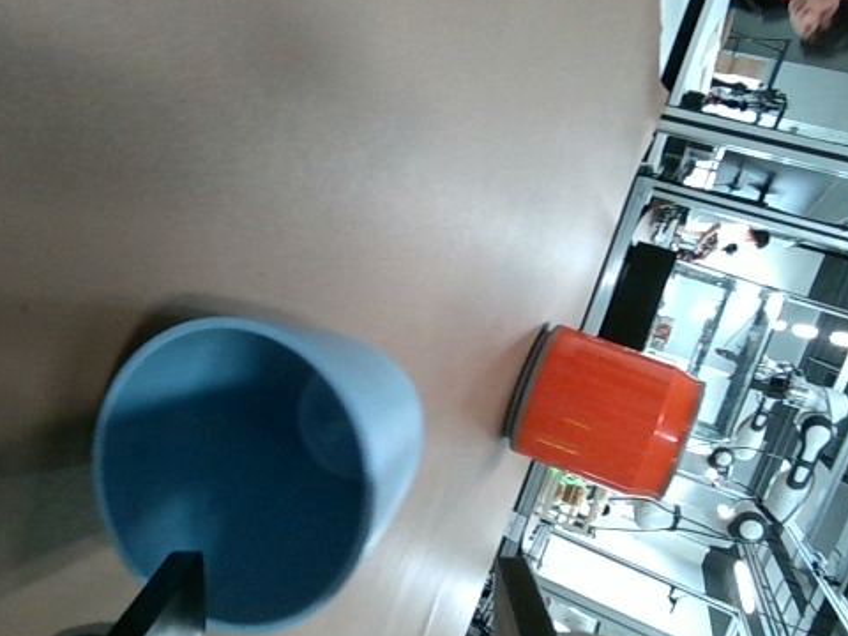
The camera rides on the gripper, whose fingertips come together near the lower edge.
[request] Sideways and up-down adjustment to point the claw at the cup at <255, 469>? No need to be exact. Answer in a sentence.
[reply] The horizontal and vertical correction to target the cup at <255, 469> is 4 centimeters to the left and 1 centimeter up.
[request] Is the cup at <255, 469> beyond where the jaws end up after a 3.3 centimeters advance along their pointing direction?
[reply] Yes.
